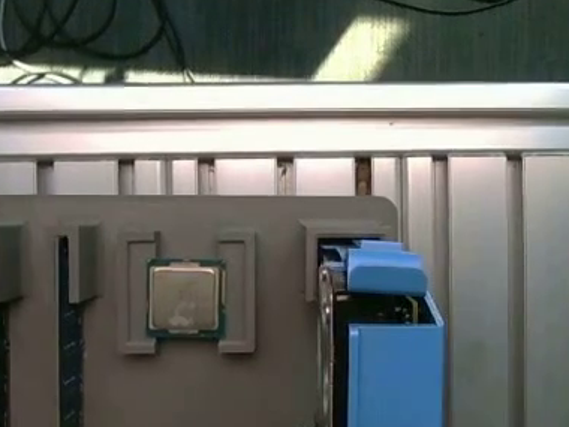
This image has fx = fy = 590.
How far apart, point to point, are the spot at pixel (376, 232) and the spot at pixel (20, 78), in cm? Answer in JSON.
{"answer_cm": 106.3}

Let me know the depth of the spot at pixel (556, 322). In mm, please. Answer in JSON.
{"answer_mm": 301}

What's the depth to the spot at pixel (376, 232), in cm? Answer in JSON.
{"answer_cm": 28.9}

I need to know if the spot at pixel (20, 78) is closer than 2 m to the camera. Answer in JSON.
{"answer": true}

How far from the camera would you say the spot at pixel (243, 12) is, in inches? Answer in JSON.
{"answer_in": 45.3}

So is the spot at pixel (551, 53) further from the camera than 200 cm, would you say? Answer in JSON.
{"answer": false}

